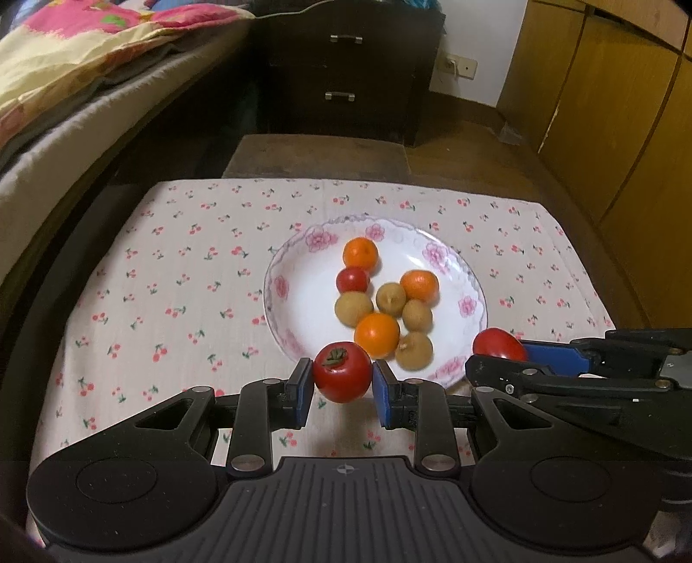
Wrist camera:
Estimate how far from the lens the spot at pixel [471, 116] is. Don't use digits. fifty inches
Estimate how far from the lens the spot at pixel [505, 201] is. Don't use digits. sixteen inches
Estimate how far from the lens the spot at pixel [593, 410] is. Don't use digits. three inches
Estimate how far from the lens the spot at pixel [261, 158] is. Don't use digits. eighteen inches
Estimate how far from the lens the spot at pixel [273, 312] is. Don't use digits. nine inches
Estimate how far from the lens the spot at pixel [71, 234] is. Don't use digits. nine inches
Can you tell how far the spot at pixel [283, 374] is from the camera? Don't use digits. nine inches
